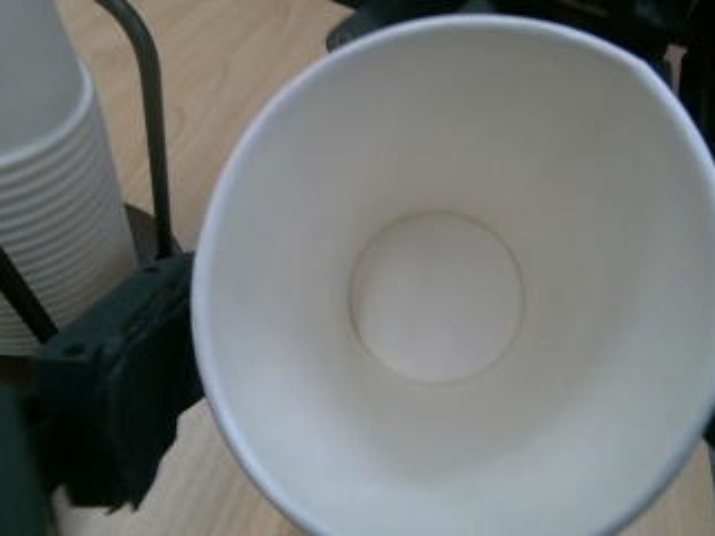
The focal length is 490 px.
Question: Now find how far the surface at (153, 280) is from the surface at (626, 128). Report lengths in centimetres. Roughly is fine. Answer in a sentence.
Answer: From the surface at (626, 128) to the surface at (153, 280) it is 8 centimeters.

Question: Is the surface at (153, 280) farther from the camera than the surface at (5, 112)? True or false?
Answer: False.

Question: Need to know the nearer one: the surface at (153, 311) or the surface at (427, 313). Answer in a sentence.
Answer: Of the two, the surface at (153, 311) and the surface at (427, 313), the one nearest the camera is the surface at (153, 311).

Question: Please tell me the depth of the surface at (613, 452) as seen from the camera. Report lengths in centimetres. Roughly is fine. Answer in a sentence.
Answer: Relative to the camera, the surface at (613, 452) sits at a depth of 7 centimeters.

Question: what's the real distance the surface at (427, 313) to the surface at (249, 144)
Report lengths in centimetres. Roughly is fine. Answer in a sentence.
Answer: The actual distance between the surface at (427, 313) and the surface at (249, 144) is close to 7 centimeters.

